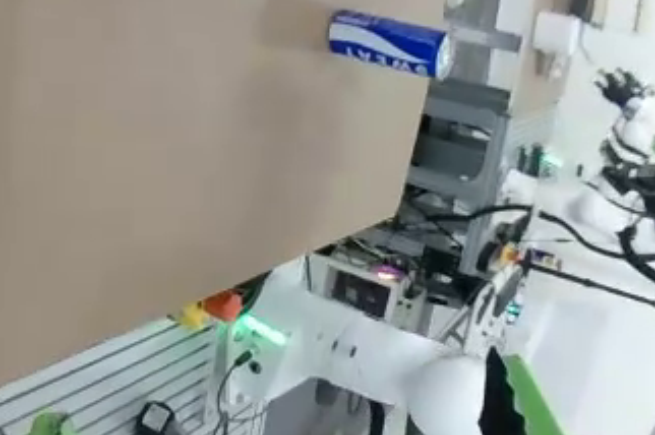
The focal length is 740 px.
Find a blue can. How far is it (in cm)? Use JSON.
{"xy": [401, 45], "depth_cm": 75.9}
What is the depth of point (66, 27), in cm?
47.7
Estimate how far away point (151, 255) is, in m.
0.644
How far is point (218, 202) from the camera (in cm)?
71.3
